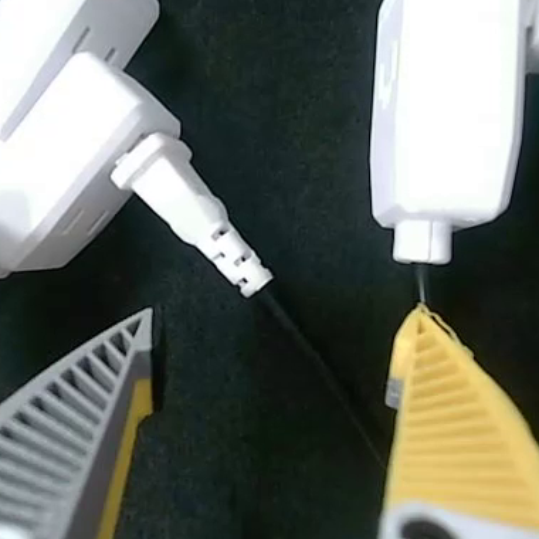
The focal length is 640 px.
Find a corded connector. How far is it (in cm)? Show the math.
Position in the image: (156, 169)
Opposite edges: (133, 149), (260, 260)
Span in pixels = √((260 − 133)² + (260 − 149)²) = 169 px
True span ≈ 3.6 cm
Depth = focal length × true span / span in pixels = 640 × 3.6 / 169 = 13.6 cm
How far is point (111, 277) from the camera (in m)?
0.156
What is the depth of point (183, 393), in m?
0.147
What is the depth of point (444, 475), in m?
0.086
